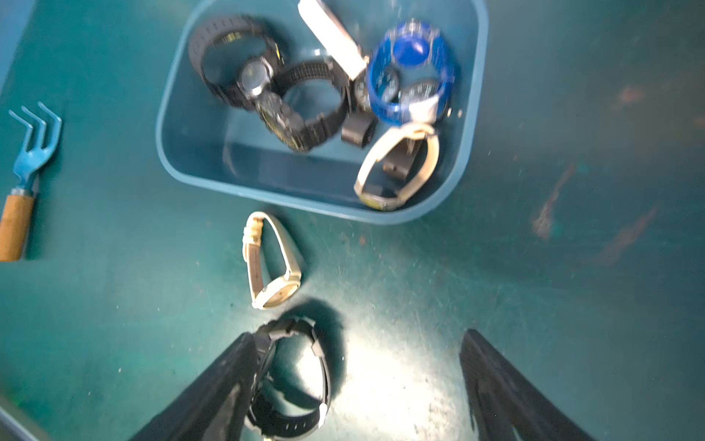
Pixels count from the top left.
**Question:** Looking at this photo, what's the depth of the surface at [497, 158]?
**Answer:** 19.6 centimetres.

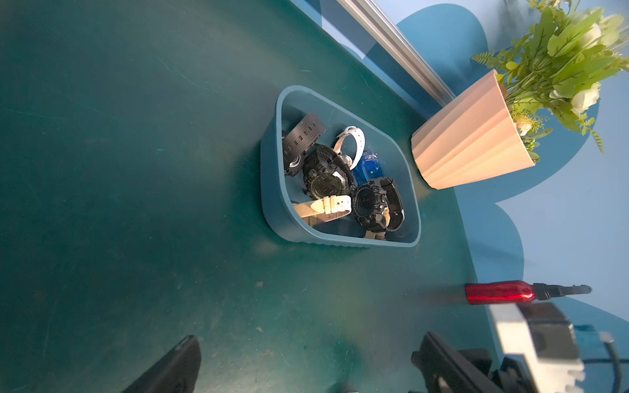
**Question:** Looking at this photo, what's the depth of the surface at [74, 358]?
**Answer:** 13.6 centimetres.

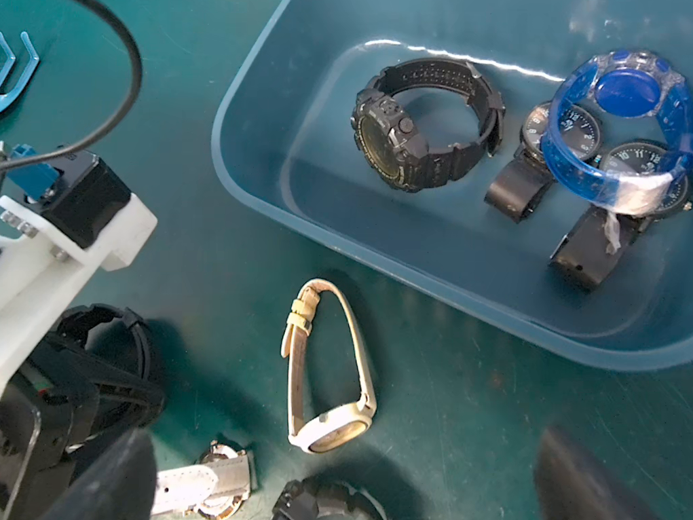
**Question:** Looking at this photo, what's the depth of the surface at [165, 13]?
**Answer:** 39.3 centimetres.

